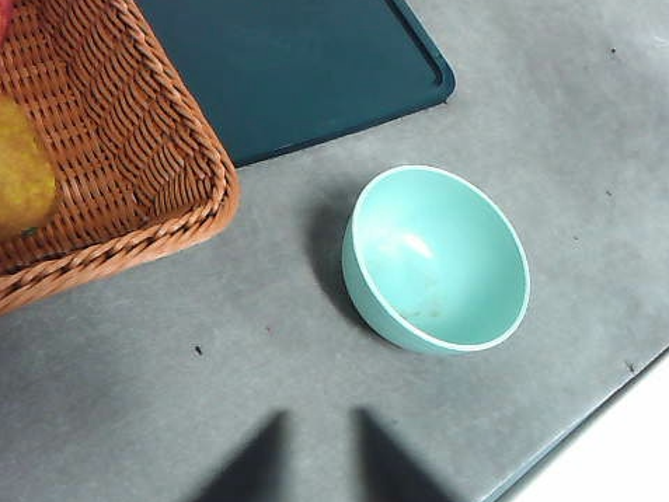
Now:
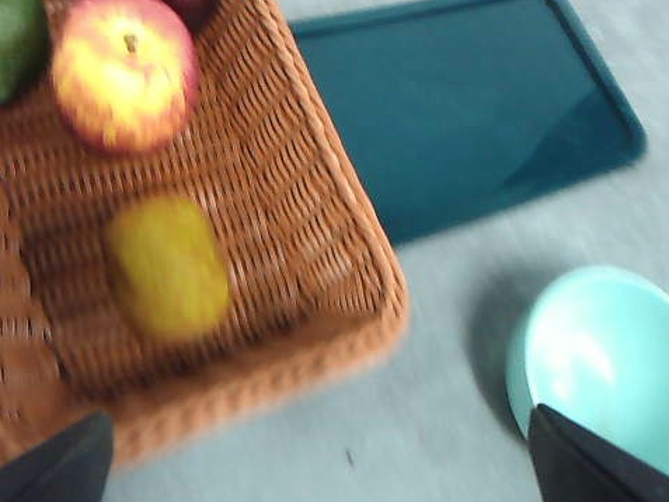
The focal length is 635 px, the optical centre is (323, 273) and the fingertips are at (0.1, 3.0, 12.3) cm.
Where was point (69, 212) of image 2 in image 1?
out of view
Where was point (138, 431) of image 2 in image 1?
out of view
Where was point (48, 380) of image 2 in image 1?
out of view
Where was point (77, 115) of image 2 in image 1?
out of view
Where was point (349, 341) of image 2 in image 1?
[182, 222]
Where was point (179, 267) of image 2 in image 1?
out of view
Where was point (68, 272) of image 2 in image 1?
out of view
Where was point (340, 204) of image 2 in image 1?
[166, 104]
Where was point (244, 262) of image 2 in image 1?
[77, 176]
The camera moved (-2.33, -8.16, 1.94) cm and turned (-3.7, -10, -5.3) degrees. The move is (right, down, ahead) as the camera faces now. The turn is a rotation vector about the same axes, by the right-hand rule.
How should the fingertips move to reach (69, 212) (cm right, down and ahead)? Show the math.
Match in image 1: out of view, so can't triangulate
Depth by eye ≈ 33.0 cm
Right of the camera = (x − centre x) × depth ÷ focal length = (69 − 323) × 33.0 ÷ 635 = -13.2 cm
Down from the camera = (y − centre y) × depth ÷ focal length = (212 − 273) × 33.0 ÷ 635 = -3.2 cm
Offset = (right, down, depth) − fingertips = (-13.2, -3.2, 33.0) − (0.1, 3.0, 12.3) = (-13.3, -6.2, 20.7) cm
Would the fingertips close on that exact spot? no
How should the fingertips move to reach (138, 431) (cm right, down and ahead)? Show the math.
Match in image 1: out of view, so can't triangulate
Depth by eye ≈ 25.6 cm
Right of the camera = (x − centre x) × depth ÷ focal length = (138 − 323) × 25.6 ÷ 635 = -7.5 cm
Down from the camera = (y − centre y) × depth ÷ focal length = (431 − 273) × 25.6 ÷ 635 = 6.4 cm
Offset = (right, down, depth) − fingertips = (-7.5, 6.4, 25.6) − (0.1, 3.0, 12.3) = (-7.6, 3.4, 13.3) cm
Would the fingertips close on that exact spot? no
